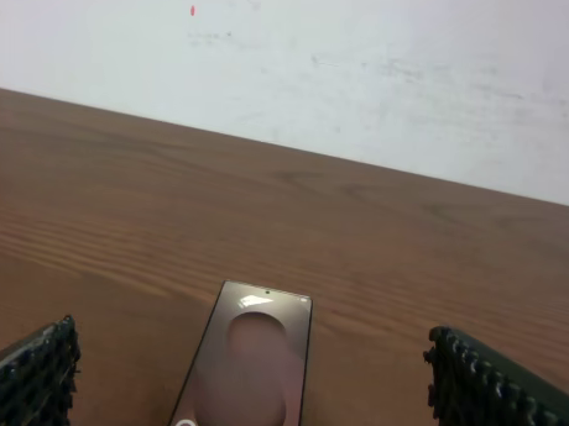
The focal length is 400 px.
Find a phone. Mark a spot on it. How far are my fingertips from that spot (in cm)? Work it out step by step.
Where the fingertips would meet: pixel (260, 348), depth ≈ 9.5 cm
Phone: pixel (243, 389), depth ≈ 26.5 cm
Forward = object depth - fingertip depth = 26.5 - 9.5 = 17.0 cm
Right of the fingertips ≈ -1.3 cm
Down from the fingertips ≈ 8.7 cm
Distance = √(forward² + right² + down²) = √(17.0² + (-1.3)² + 8.7²) = 19.1 cm
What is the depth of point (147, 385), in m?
0.257
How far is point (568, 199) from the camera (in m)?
0.611
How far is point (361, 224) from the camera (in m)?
0.463
